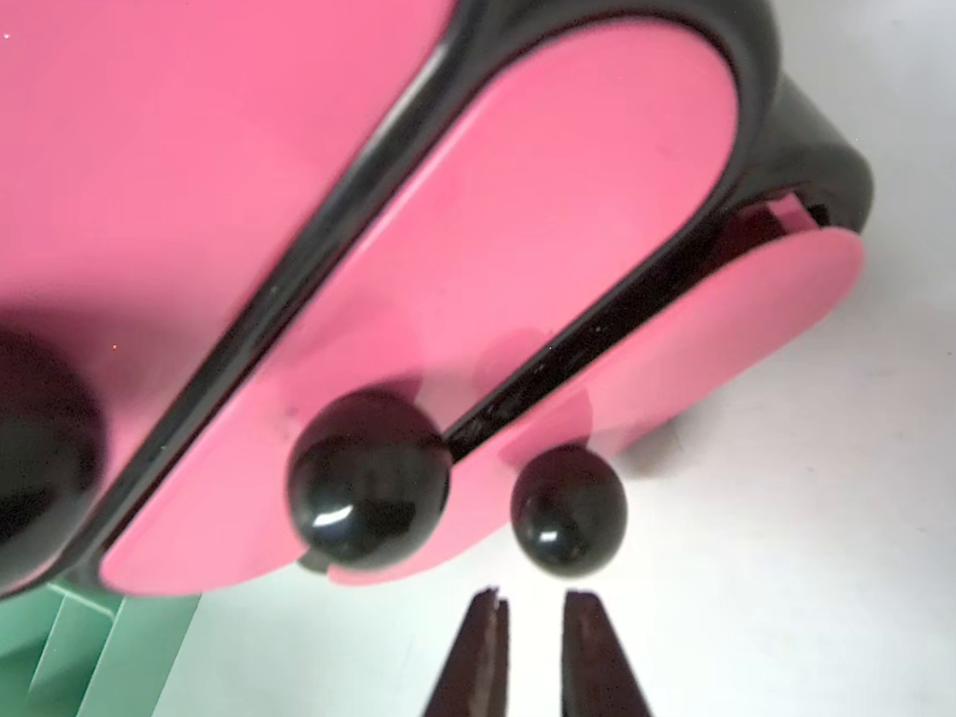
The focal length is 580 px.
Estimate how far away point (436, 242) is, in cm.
7.3
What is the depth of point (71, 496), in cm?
6.4
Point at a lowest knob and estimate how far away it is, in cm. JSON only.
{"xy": [570, 523], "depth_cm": 12.7}
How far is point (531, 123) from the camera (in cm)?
6.3
